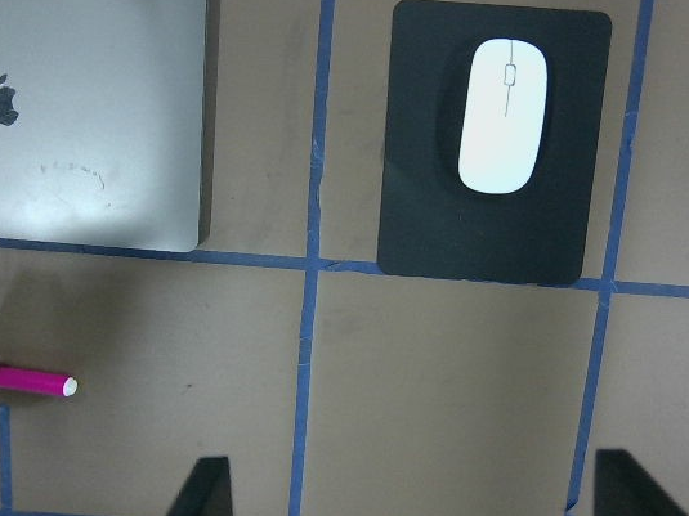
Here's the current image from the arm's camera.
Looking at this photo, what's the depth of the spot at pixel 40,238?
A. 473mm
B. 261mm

A.

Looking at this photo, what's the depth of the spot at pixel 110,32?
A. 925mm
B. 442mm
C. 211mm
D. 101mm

B.

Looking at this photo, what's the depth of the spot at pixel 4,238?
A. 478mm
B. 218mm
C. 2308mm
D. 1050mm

A.

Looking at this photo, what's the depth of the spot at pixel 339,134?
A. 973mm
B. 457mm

B.

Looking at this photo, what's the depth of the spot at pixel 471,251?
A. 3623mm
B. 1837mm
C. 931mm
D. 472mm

D.

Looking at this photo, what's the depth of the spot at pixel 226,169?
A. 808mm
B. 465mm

B.

